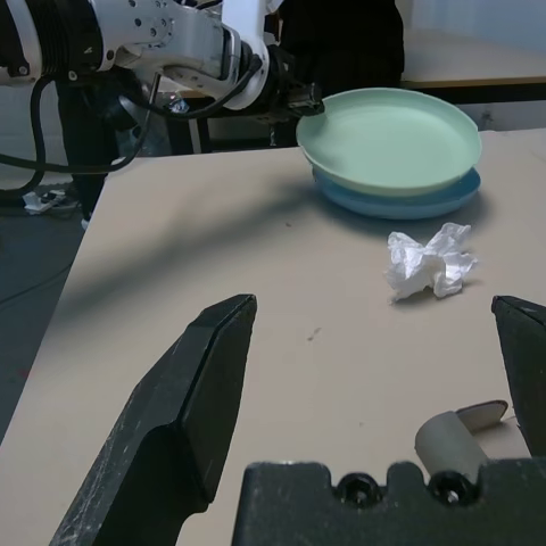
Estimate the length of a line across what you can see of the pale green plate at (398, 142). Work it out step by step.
Physical size ≈ 18.3 cm
Endpoints: (297, 135), (480, 149)
Apparent size = sqrt((480 - 297)^2 + (149 - 135)^2) = 184 px
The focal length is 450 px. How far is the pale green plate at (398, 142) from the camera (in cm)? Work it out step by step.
Distance from the camera = focal length * physical size / apparent size = 450 * 18.3 / 184 = 44.8 cm
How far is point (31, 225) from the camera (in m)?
2.114
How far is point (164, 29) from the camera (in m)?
0.314
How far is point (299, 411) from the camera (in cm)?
25.0
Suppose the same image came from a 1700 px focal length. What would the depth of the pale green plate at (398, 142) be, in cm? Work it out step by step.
Distance from the camera = focal length * physical size / apparent size = 1700 * 18.3 / 184 = 169.1 cm
